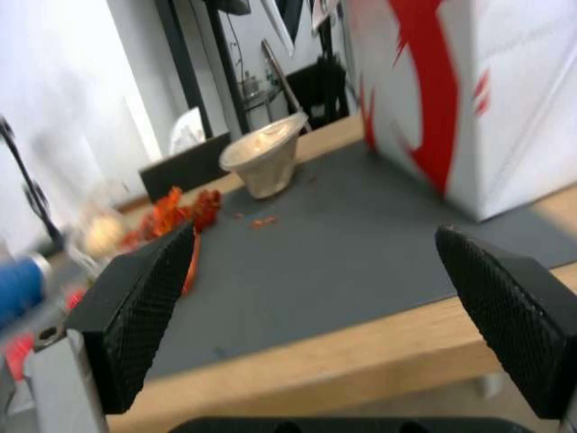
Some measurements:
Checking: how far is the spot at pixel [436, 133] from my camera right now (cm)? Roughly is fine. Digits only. 27
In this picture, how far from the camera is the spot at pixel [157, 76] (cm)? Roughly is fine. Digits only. 92
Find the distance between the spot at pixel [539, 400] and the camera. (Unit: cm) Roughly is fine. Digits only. 7
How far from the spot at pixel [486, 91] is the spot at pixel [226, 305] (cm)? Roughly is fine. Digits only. 26
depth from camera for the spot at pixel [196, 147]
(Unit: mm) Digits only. 740
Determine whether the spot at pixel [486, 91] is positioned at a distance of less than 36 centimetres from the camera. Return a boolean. true
